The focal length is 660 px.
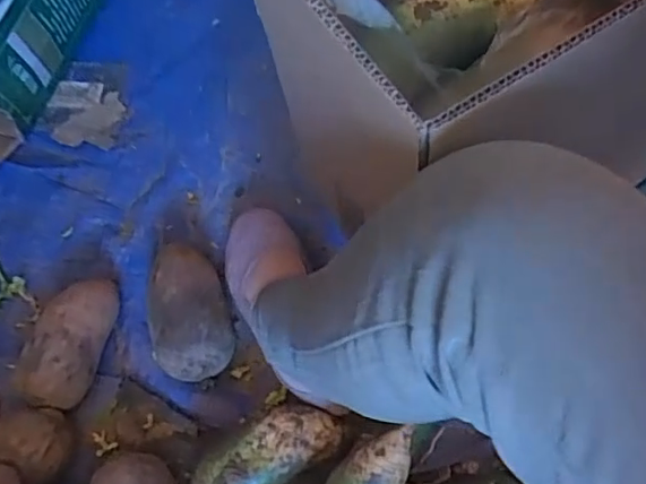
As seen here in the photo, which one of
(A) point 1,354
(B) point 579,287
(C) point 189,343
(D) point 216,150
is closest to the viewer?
(B) point 579,287

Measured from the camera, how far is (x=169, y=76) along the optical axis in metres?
0.794

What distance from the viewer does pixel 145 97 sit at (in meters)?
0.787

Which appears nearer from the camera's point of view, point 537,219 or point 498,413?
point 537,219

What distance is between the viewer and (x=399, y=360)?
29.8 centimetres

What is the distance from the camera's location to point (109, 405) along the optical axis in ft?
2.200

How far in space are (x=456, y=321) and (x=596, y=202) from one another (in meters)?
0.068

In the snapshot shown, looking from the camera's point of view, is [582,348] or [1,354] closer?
[582,348]

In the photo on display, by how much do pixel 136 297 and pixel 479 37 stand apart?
1.452 ft

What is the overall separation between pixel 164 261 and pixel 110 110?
0.225 meters

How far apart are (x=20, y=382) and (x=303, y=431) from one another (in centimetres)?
26.4

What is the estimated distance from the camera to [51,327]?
0.643 m

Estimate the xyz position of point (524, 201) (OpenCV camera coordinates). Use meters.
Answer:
(0.074, -0.015, 0.239)

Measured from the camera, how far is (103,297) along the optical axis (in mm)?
688

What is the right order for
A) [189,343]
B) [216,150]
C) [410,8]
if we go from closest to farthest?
[410,8]
[189,343]
[216,150]

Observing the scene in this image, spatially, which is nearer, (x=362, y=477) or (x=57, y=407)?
(x=362, y=477)

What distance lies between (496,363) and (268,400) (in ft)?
1.466

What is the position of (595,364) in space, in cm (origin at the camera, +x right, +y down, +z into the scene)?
(9.7, 4.4, 23.0)

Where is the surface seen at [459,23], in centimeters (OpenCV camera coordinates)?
(9.5, -15.1, 45.3)

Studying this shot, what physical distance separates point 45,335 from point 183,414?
0.494 feet

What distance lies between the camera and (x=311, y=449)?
60.2cm

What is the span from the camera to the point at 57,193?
29.57 inches

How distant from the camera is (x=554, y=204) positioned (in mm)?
236
